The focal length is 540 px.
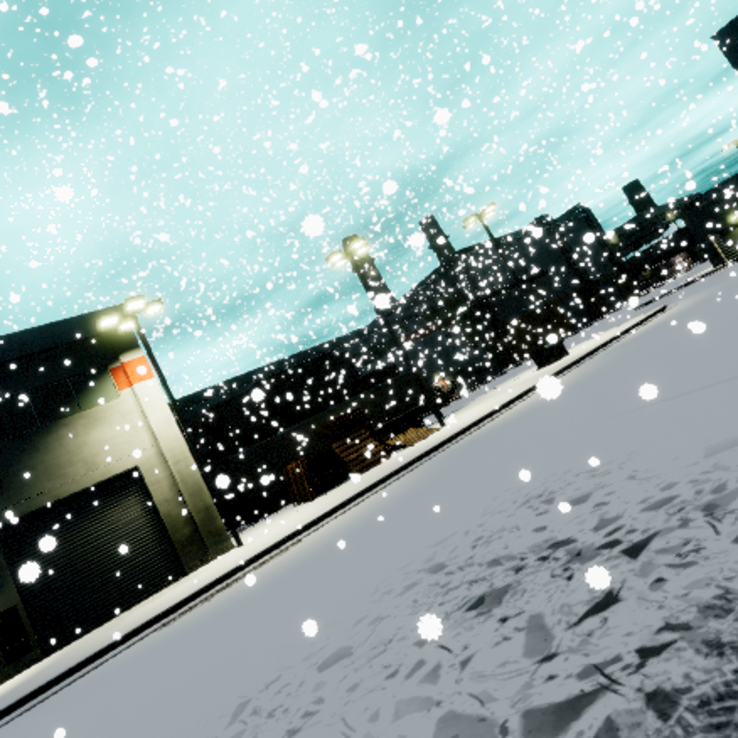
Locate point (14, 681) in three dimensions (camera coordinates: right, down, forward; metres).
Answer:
(-9.94, 8.72, 14.41)

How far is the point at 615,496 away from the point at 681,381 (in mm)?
5448

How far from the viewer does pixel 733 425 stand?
6.80 meters

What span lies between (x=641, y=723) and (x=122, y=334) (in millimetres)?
21916

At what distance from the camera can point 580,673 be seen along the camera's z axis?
3.58m

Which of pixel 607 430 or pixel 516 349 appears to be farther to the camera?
pixel 516 349

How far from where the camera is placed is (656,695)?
10.1 feet

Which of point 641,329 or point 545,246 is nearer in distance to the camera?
point 641,329

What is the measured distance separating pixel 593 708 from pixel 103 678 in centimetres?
1069

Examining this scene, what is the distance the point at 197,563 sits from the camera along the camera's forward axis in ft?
65.7

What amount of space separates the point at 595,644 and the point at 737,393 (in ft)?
19.1

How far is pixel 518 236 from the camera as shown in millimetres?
76022

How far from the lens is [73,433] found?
19.3m

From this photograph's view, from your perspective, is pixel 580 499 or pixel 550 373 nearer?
pixel 580 499

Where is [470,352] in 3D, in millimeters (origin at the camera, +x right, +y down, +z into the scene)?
(11402, -1862, 63396)

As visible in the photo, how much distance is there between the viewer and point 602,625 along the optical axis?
397 cm

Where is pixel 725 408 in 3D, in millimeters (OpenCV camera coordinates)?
(4691, 522, 7640)

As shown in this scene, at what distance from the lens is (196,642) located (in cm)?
951

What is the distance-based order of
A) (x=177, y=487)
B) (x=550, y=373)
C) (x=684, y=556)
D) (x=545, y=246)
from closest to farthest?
(x=684, y=556)
(x=177, y=487)
(x=550, y=373)
(x=545, y=246)

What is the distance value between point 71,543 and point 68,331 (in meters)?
7.98

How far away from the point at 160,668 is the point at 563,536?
23.5 ft

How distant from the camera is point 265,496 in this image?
28.1 m

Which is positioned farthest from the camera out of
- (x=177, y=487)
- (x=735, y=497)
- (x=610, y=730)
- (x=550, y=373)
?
(x=550, y=373)
